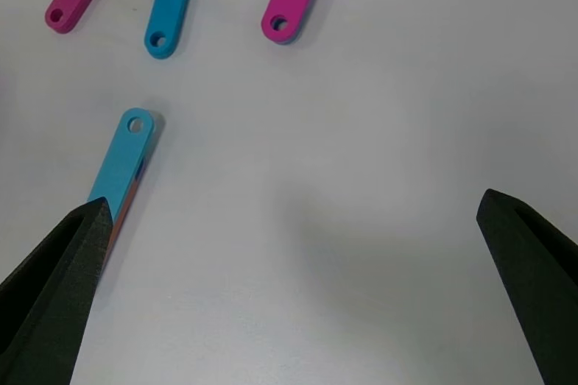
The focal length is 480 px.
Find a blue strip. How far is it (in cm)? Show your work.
Location: (125, 155)
Endpoints: (105, 155), (142, 170)
Apparent span = sqrt((142 - 105)^2 + (170 - 155)^2) = 40 px
Actual span ≈ 2.3 cm
Depth = focal length * actual span / apparent span = 480 * 2.3 / 40 = 27.6 cm
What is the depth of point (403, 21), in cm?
25.5
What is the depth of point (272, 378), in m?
0.242
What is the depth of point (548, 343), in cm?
9.2
